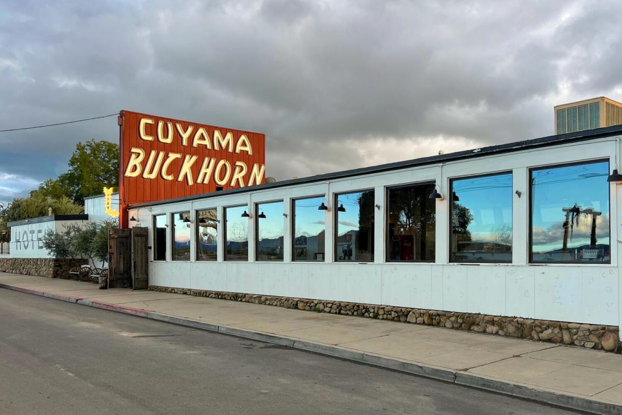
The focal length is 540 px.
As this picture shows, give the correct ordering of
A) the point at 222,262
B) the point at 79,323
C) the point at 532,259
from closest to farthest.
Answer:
the point at 532,259
the point at 79,323
the point at 222,262

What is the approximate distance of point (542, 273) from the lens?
1012 centimetres

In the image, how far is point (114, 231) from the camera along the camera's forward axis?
21.9 metres

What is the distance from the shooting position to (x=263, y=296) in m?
16.6

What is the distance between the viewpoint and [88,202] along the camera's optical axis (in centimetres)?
3011

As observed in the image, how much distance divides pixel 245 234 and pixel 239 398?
11300mm

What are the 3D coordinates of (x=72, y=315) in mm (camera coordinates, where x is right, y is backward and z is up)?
(-6421, -14625, -2897)

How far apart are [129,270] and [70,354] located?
13764 millimetres

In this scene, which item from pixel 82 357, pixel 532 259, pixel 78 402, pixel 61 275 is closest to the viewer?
pixel 78 402

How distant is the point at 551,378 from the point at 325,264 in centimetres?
779

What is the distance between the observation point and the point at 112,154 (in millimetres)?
61562

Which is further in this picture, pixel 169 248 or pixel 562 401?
pixel 169 248

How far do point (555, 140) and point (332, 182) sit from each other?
242 inches

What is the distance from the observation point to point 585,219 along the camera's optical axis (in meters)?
9.67

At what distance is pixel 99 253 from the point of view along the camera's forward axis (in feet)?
80.2

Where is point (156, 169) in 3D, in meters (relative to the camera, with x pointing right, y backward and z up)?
(-7.23, -25.39, 1.79)

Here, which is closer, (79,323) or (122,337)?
(122,337)

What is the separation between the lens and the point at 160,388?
6.83m

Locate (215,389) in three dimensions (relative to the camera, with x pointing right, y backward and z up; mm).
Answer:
(-1214, -6863, -2304)

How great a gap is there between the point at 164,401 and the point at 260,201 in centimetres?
1110

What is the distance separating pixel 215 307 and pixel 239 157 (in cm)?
1473

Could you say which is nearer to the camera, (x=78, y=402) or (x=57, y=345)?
(x=78, y=402)

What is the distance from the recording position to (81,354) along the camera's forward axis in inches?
353
